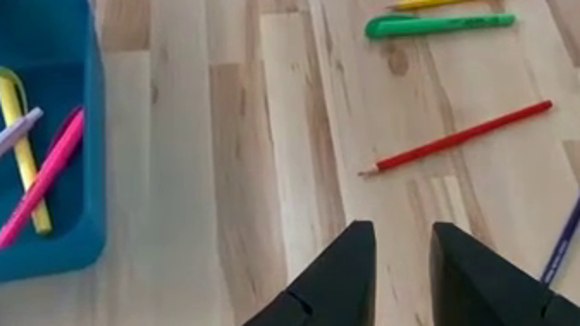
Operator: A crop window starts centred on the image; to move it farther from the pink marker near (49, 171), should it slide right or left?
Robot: Right
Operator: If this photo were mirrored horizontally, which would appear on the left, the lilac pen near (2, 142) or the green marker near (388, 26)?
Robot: The green marker
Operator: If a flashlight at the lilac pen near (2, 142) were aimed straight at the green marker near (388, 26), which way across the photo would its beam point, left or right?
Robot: Right
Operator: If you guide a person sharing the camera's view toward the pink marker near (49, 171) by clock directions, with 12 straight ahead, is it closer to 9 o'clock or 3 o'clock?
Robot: 9 o'clock
